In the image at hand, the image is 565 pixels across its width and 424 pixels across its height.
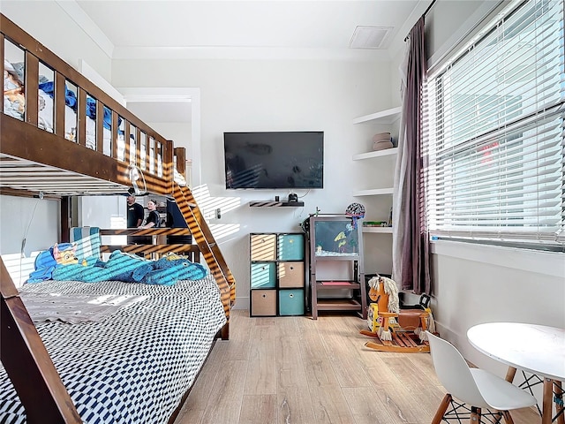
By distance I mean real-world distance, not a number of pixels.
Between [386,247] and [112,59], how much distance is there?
355 centimetres

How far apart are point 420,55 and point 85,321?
2970 mm

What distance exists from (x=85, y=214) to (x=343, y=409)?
292 cm

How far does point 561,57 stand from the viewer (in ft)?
5.38

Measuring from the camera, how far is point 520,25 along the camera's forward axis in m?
1.93

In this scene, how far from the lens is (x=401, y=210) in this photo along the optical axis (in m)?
3.13

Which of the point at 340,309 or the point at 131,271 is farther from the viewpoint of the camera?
the point at 340,309

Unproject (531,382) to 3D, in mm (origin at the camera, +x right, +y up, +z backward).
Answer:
(1230, -841, -1805)

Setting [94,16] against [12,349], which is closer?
[12,349]

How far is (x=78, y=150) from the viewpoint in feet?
4.55

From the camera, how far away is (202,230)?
3064mm

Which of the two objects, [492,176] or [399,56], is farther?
[399,56]

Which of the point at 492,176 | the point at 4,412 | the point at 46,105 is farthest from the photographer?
the point at 492,176

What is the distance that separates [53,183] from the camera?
2.01 metres

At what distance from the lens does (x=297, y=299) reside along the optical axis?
360 cm

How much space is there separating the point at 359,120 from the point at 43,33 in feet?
9.37

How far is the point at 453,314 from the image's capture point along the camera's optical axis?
2594 mm

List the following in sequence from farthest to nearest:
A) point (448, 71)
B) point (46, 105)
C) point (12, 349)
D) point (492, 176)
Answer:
point (448, 71) > point (492, 176) > point (46, 105) > point (12, 349)

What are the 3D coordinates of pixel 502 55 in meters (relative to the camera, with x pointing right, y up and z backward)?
(1.24, 0.88, -2.05)

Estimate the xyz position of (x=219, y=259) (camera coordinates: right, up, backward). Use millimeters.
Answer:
(-506, -378, -2922)

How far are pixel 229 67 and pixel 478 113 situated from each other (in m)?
2.59

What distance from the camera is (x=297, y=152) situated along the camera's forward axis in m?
3.77

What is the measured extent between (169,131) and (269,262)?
3.57 meters
